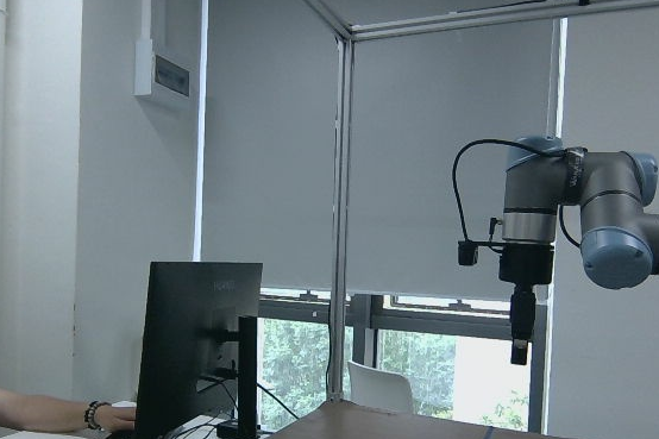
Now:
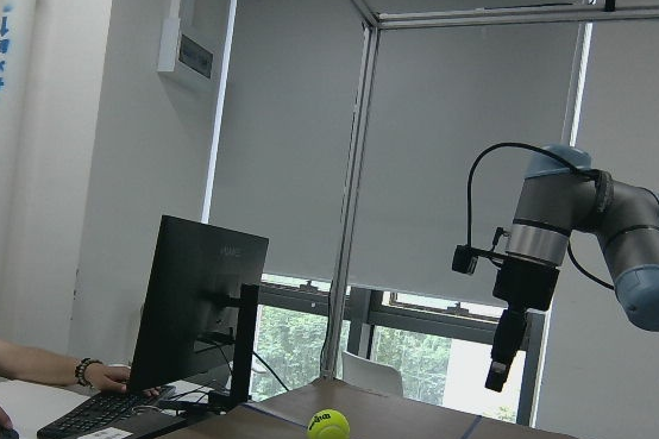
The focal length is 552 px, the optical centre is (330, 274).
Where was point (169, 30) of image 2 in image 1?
[142, 52]
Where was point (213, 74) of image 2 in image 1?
[191, 92]
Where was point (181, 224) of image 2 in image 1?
[171, 267]
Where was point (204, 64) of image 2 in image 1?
[181, 83]
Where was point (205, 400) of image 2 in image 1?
[213, 435]
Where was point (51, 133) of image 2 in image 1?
[34, 170]
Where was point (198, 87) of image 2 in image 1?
[177, 106]
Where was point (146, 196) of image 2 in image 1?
[136, 223]
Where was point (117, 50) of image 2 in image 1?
[92, 80]
